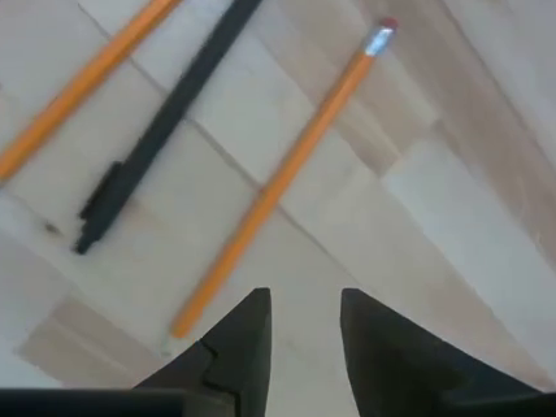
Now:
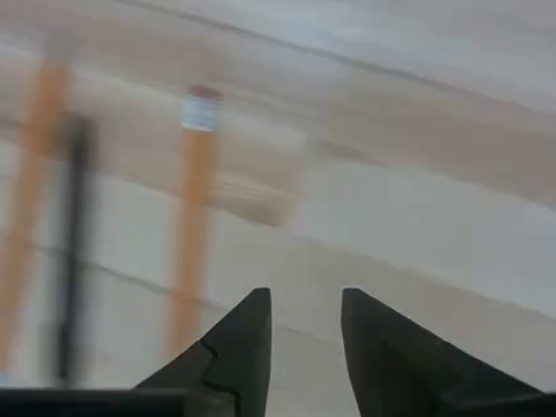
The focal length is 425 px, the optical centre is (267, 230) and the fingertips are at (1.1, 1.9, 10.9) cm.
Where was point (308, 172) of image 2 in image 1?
[421, 143]
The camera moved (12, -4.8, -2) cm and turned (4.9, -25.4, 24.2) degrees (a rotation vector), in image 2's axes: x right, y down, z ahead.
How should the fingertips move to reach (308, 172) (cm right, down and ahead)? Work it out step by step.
Same point in image 1: (421, 143)
Lens distortion: small
With the camera's turn undone = (421, 143) rotated by (-4.9, 25.4, -24.2) degrees = (617, 44)
Shift in x = 617 − 308 = 309 px
Pixels from centre = 617 − 267 = 350 px
Depth = (focal length × move right − pixels from centre × move ahead) / shift = (425 × 12 − 350 × (-2)) / 309 = (5100 − (-700)) / 309 = 5800 / 309 = 18.8 cm
Right of the camera = (x − centre x) × depth / focal length = (308 − 267) × 18.8 / 425 = 1.8 cm
Down from the camera = (y − centre y) × depth / focal length = (172 − 230) × 18.8 / 425 = -2.6 cm
From the fingertips = (right, down, depth) − fingertips = (1.8, -2.6, 18.8) − (1.1, 1.9, 10.9) = (0.7, -4.5, 7.9) cm
Between the fingers? no
